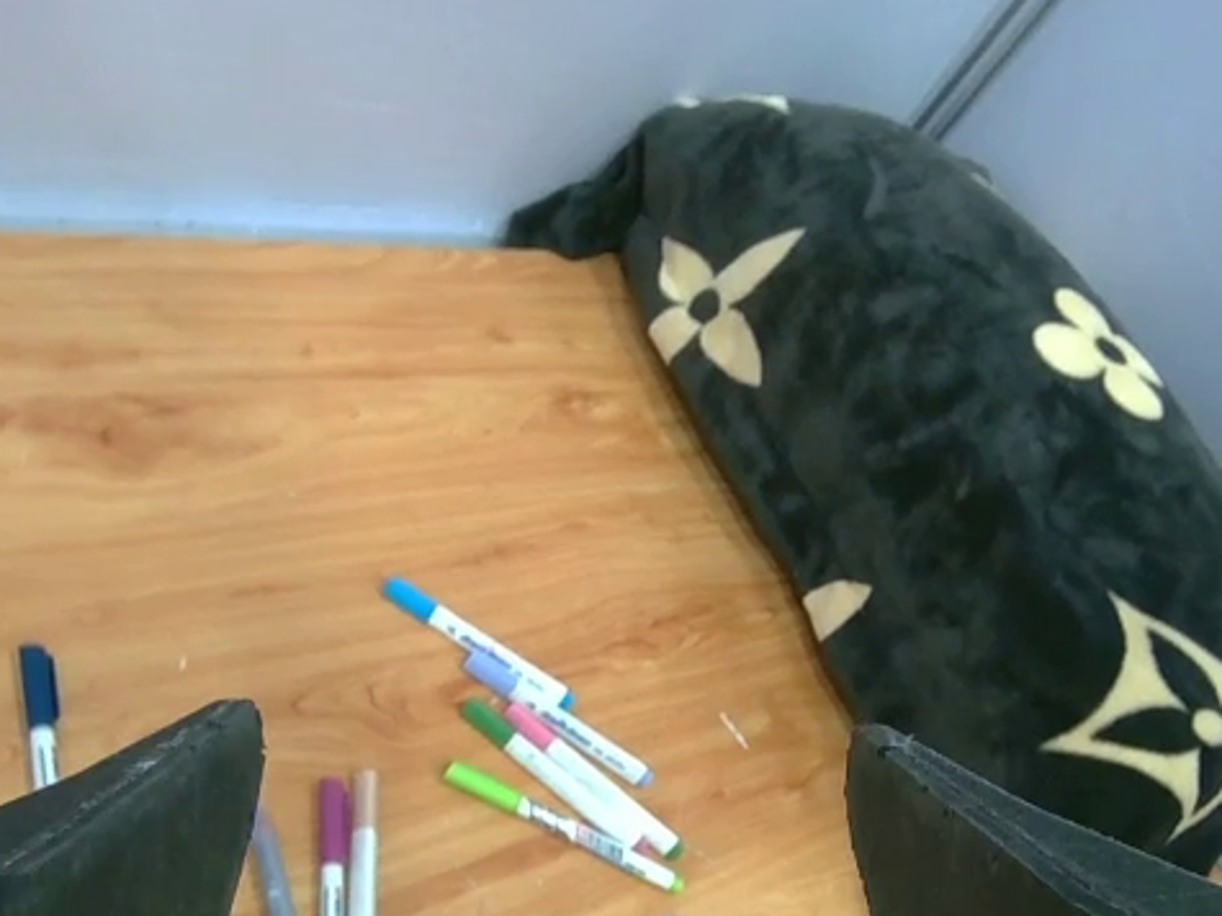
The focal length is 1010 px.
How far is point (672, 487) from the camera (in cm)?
71.2
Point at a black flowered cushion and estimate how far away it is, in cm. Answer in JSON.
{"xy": [1043, 587], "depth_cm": 55.7}
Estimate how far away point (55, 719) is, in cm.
44.3
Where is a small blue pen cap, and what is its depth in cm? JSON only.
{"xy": [37, 670], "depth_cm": 44.5}
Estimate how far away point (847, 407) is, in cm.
64.0
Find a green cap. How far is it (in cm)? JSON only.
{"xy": [466, 778], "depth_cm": 51.2}
